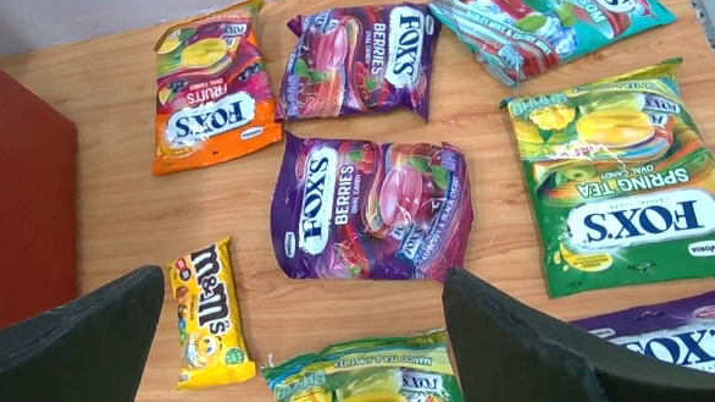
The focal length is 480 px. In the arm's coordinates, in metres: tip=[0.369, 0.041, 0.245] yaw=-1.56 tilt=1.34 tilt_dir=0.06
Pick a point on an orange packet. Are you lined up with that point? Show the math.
Orange packet: at (205, 86)
Going straight down, the gripper lands at: (377, 376)
Error right in the picture ≈ -0.156 m
Error up in the picture ≈ 0.284 m
Picture right, in the arm's axes = (cos(yaw), sin(yaw)) = (cos(-1.56), sin(-1.56)) = (0.011, -1.000)
Picture up, in the arm's axes = (-sin(yaw), cos(yaw)) = (1.000, 0.011)
Move = error right × picture right + error up × picture up = -0.156 × (0.011, -1.000) + 0.284 × (1.000, 0.011) = (0.282, 0.159) m
New position = tip + move = (0.369, 0.041) + (0.282, 0.159) = (0.651, 0.200) m
Distance to move = √(0.282² + 0.159²) = 0.324 m
Lined up (within 0.02 m)? 0.324 ≥ 0.02, so no
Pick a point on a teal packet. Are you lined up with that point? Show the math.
Teal packet: at (550, 3)
Going straight down, the gripper lands at: (377, 376)
Error right in the picture ≈ 0.173 m
Error up in the picture ≈ 0.305 m
Picture right, in the arm's axes = (cos(yaw), sin(yaw)) = (cos(-1.56), sin(-1.56)) = (0.011, -1.000)
Picture up, in the arm's axes = (-sin(yaw), cos(yaw)) = (1.000, 0.011)
Move = error right × picture right + error up × picture up = 0.173 × (0.011, -1.000) + 0.305 × (1.000, 0.011) = (0.307, -0.170) m
New position = tip + move = (0.369, 0.041) + (0.307, -0.170) = (0.676, -0.129) m
Distance to move = √(0.307² + (-0.170)²) = 0.351 m
Lined up (within 0.02 m)? 0.351 ≥ 0.02, so no
